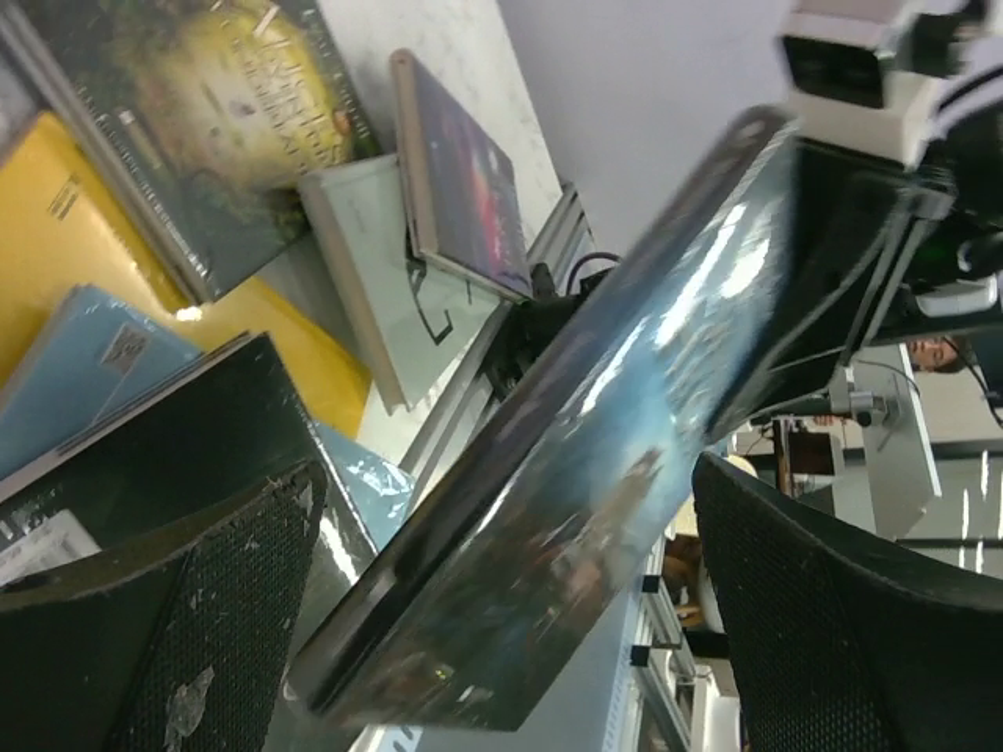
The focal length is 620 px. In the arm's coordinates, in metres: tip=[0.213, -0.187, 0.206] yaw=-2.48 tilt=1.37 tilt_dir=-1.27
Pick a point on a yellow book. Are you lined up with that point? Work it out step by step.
Yellow book: at (68, 235)
Spot straight below the gripper: (138, 488)
Gap right in the image: about -0.027 m
Gap up in the image: about 0.101 m
Image right, in the arm's axes = (cos(yaw), sin(yaw)) = (cos(-2.48), sin(-2.48)) = (-0.789, -0.614)
Image up, in the arm's axes = (-sin(yaw), cos(yaw)) = (0.614, -0.789)
Move = gap right * image right + gap up * image up = -0.027 * (-0.789, -0.614) + 0.101 * (0.614, -0.789) = (0.083, -0.063) m
Target = tip + move = (0.213, -0.187) + (0.083, -0.063) = (0.296, -0.250) m
Distance to move = sqrt(0.083^2 + (-0.063)^2) = 0.104 m
Lined up (within 0.02 m)? 0.104 >= 0.02, so no
